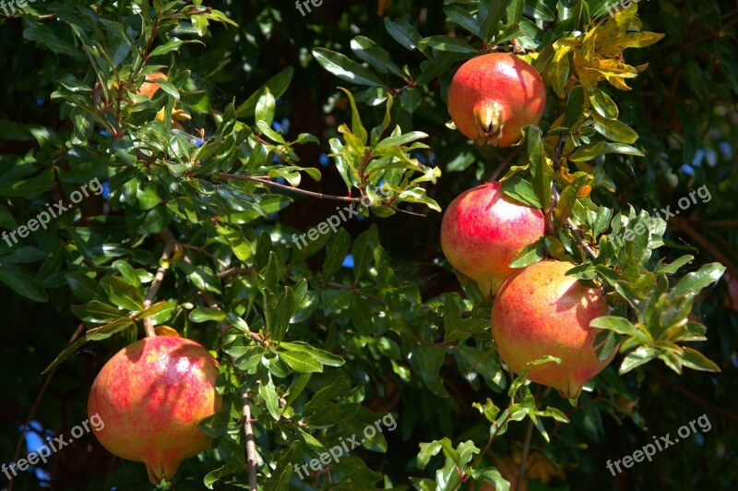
Query: need width of the pomegranate at (156, 402)
A rough figure will do.
Result: For the pomegranate at (156, 402), the width is 0.08 m.
Query: Determine the length of the green leaf at (539, 166). A rough figure will do.
Result: The longest visible dimension of the green leaf at (539, 166) is 0.05 m.
